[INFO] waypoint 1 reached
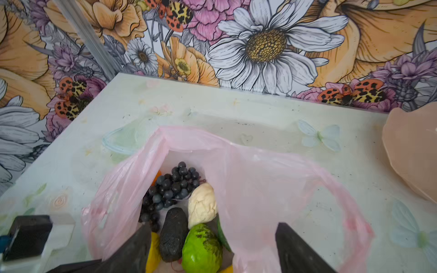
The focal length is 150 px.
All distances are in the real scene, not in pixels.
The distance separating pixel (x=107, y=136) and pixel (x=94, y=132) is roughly 2.2 inches.
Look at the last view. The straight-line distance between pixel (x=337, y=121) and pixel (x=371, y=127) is 3.0 inches.
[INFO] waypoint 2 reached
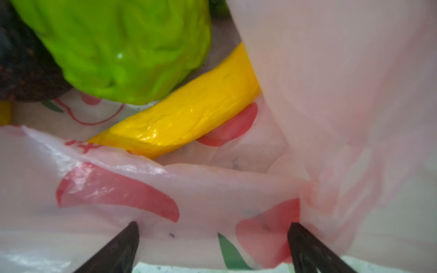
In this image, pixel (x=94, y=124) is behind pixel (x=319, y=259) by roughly 1.4 inches.
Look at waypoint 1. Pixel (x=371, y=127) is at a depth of 15.7 inches.
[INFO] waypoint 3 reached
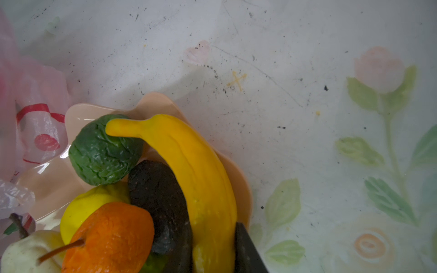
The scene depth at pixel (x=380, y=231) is 5.5 inches.
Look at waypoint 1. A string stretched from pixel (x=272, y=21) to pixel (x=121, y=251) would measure 18.4 inches.
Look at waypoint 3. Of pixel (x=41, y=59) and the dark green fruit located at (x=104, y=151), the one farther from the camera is pixel (x=41, y=59).
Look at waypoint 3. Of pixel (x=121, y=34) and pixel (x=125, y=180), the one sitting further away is pixel (x=121, y=34).
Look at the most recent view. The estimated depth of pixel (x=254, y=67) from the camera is 7.3 inches.
